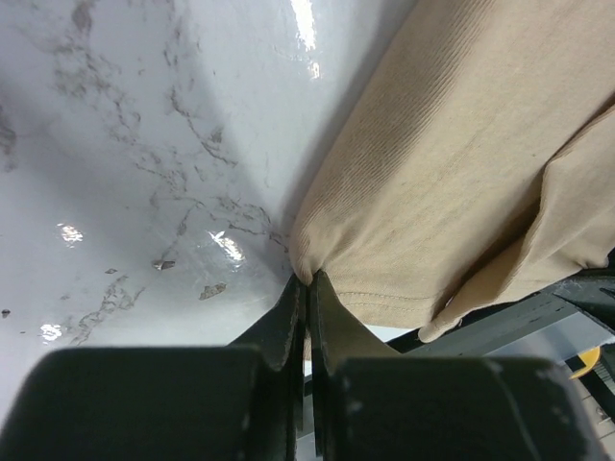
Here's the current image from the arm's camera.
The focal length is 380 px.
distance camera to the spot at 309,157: 104 mm
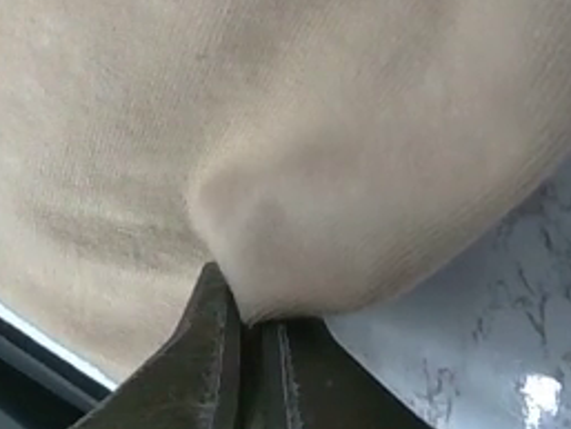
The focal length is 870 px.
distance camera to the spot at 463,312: 131 mm
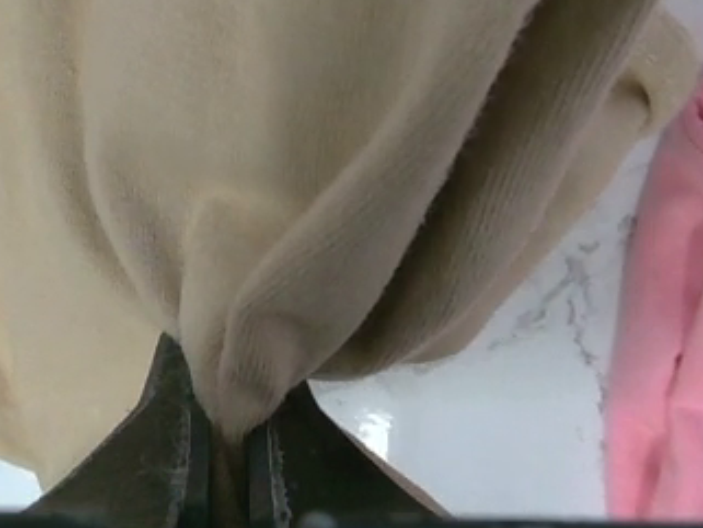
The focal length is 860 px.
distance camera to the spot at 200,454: 92 mm
